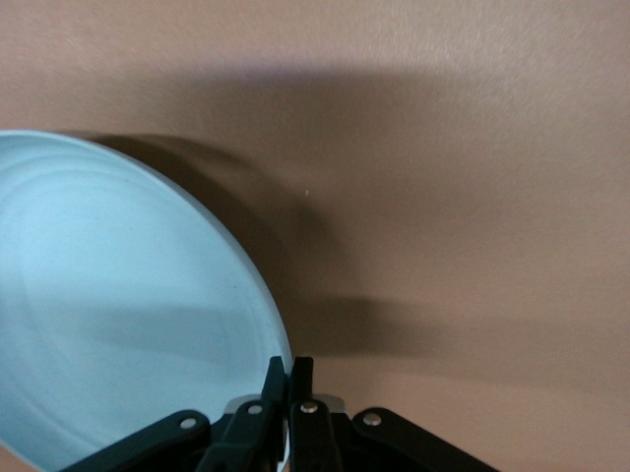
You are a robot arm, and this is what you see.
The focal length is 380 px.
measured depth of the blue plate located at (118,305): 17.7 cm
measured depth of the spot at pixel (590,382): 16.9 cm
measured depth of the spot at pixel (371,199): 15.1 cm
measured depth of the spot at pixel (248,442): 9.6 cm
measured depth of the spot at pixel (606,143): 13.1 cm
